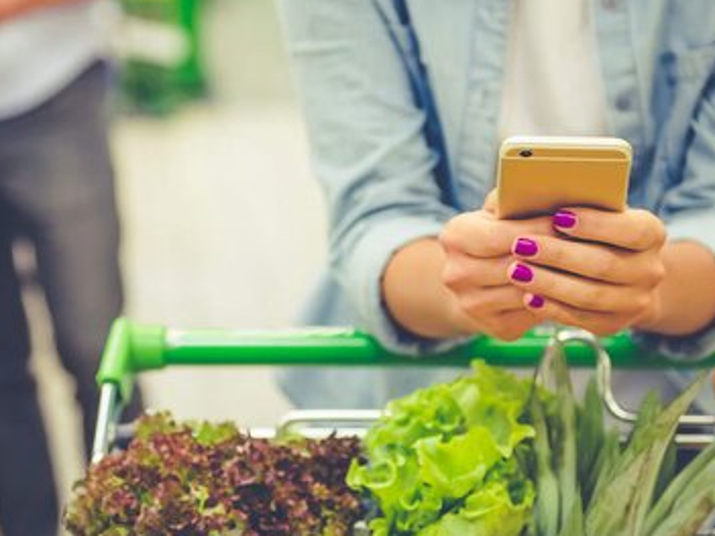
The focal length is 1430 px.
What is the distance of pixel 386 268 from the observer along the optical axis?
4.52 feet

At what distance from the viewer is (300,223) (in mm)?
6353

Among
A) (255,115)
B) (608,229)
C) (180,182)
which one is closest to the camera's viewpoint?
(608,229)

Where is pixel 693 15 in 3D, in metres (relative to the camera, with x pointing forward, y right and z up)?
(1.47, 0.34, 0.26)

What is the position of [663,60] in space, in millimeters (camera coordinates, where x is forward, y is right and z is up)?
(1498, 318, 217)

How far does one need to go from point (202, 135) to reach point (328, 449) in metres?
6.79

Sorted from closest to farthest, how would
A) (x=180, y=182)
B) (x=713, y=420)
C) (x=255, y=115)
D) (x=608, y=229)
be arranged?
(x=608, y=229) < (x=713, y=420) < (x=180, y=182) < (x=255, y=115)

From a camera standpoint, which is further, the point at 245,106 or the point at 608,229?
the point at 245,106

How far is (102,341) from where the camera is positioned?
286cm

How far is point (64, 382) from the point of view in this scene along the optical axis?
15.0 ft

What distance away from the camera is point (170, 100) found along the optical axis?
829 centimetres

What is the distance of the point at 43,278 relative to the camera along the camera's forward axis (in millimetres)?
2873

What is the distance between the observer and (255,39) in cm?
1114

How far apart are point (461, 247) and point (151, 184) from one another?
5.89m

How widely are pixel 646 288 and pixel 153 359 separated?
489 millimetres

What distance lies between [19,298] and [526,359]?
71.1 inches

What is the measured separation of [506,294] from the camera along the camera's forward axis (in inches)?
47.6

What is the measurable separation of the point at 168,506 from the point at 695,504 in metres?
0.44

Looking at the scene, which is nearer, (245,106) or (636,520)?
(636,520)

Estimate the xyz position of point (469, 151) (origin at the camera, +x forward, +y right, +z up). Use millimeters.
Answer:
(1500, 117, 121)

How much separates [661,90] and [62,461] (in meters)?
2.72

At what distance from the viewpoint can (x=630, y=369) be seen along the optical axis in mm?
1534

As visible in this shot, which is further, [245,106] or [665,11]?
[245,106]
